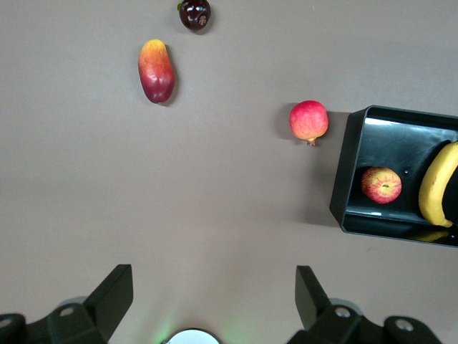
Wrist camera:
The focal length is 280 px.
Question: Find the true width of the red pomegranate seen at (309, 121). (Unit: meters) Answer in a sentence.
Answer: Edge to edge, the red pomegranate seen at (309, 121) spans 0.079 meters.

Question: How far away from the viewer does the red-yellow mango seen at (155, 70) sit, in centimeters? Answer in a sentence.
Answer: The distance between the lens and the red-yellow mango seen at (155, 70) is 53.0 centimeters.

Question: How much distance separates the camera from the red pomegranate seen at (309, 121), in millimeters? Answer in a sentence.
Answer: From where the picture was taken, the red pomegranate seen at (309, 121) is about 522 millimeters away.

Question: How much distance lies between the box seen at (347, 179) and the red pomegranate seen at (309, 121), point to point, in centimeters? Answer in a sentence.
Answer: Taking depth into account, the box seen at (347, 179) and the red pomegranate seen at (309, 121) are 13.4 centimeters apart.

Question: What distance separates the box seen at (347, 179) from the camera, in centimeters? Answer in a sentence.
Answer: The depth of the box seen at (347, 179) is 53.2 centimeters.

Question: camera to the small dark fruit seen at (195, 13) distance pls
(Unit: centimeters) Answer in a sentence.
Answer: The small dark fruit seen at (195, 13) has a depth from the camera of 51.5 centimeters.

